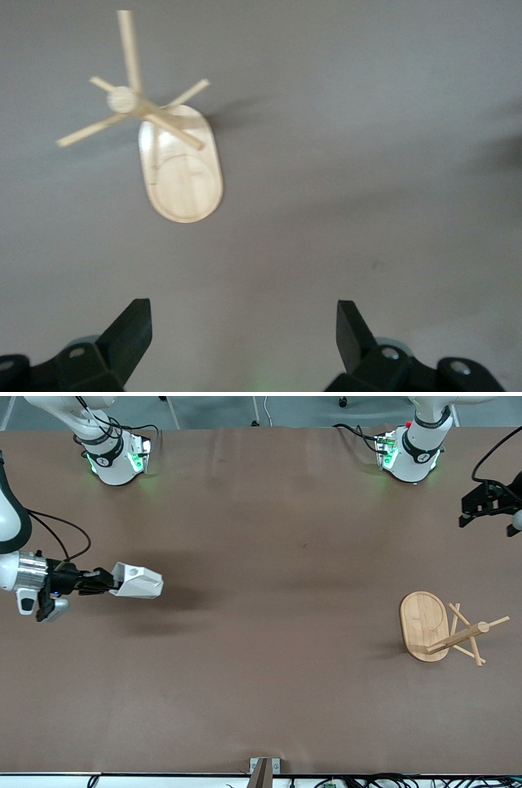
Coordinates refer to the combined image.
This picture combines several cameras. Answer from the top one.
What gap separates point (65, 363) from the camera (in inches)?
3.90

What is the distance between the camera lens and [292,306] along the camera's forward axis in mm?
663

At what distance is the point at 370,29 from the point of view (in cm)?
59.5

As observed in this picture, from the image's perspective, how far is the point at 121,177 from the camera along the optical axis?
1.918 feet

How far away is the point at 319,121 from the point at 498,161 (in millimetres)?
403

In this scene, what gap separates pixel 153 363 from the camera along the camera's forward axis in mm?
646

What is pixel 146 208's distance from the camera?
1.962ft

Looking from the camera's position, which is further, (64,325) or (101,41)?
(64,325)

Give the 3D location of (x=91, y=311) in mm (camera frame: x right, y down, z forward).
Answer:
(-337, 218, 615)

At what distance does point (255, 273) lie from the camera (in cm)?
64.2

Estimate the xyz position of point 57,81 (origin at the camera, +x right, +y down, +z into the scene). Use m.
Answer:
(-0.362, -0.205, 0.547)

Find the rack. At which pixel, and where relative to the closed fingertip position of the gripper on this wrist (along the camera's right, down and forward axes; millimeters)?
[188,184], offset (-130, -91, 425)

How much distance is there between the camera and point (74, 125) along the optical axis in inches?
22.11

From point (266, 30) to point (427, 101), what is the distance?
1.133 feet

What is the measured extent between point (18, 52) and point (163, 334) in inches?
22.66

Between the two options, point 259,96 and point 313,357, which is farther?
point 313,357

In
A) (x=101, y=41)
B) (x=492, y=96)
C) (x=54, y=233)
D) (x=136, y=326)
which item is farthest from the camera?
(x=492, y=96)

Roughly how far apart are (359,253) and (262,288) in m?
0.21
